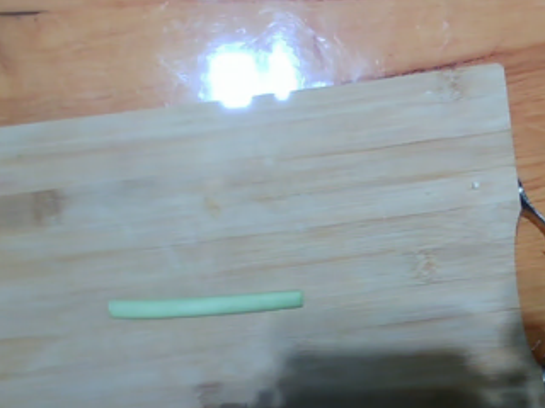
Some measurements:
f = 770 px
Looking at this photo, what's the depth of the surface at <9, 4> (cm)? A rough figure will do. About 23 centimetres
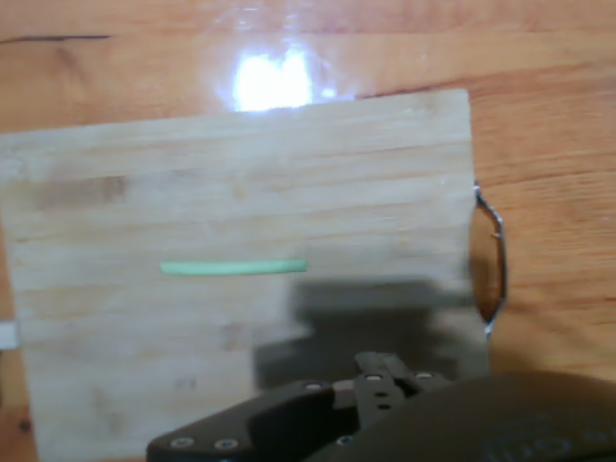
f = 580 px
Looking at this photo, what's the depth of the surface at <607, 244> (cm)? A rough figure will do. About 43 centimetres
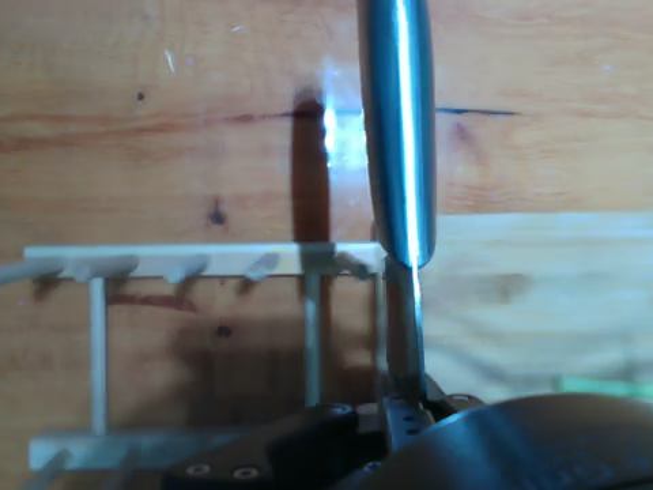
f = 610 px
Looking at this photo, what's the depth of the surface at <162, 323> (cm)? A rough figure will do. About 38 centimetres
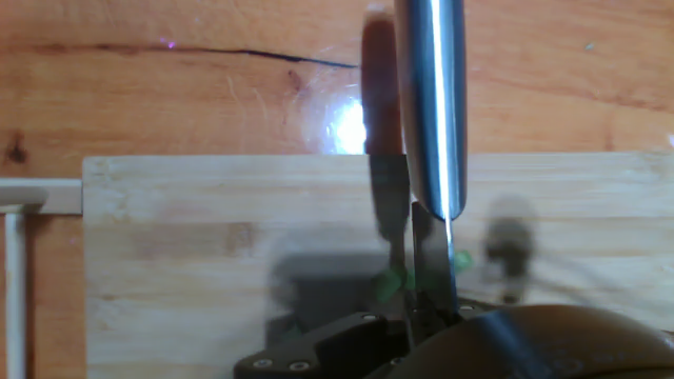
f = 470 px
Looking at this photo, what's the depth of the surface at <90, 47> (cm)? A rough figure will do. About 27 centimetres
